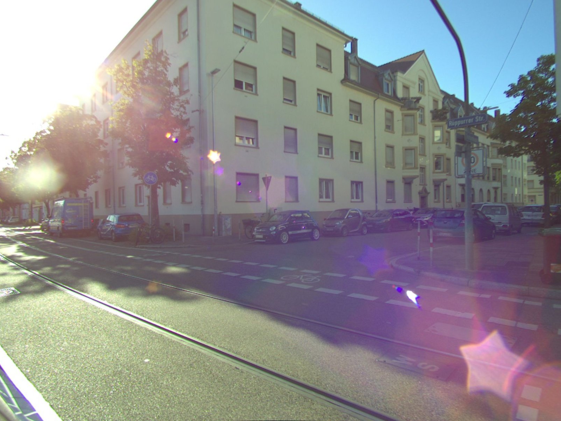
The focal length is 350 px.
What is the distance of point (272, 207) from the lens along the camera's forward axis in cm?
2202

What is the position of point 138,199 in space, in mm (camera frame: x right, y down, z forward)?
(-10953, -837, 26997)

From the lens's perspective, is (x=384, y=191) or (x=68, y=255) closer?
(x=68, y=255)

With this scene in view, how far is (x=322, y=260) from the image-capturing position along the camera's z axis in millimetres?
10211

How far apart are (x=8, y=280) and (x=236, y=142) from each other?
46.9 feet

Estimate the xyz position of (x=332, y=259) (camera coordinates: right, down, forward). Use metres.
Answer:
(1.55, 1.43, 10.42)

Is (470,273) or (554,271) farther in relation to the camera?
(470,273)

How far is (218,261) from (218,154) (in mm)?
10288

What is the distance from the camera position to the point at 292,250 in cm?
1293

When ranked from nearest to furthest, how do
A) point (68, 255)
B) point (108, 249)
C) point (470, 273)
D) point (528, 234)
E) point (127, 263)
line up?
point (470, 273) → point (127, 263) → point (68, 255) → point (108, 249) → point (528, 234)

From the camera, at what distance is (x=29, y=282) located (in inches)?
310

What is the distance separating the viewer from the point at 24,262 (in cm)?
1155

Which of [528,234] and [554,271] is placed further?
[528,234]

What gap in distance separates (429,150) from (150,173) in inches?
1229

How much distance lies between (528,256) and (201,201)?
1482 cm

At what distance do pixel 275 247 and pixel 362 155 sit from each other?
57.1 ft

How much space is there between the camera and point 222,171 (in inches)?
765

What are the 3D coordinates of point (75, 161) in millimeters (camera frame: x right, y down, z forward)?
(-15770, -3649, 26862)

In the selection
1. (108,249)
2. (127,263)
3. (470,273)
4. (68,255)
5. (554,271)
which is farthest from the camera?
(108,249)

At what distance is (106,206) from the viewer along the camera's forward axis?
3277 cm

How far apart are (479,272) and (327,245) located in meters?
7.65

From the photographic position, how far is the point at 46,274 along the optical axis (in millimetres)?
8993

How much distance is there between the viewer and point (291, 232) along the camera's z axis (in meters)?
15.7
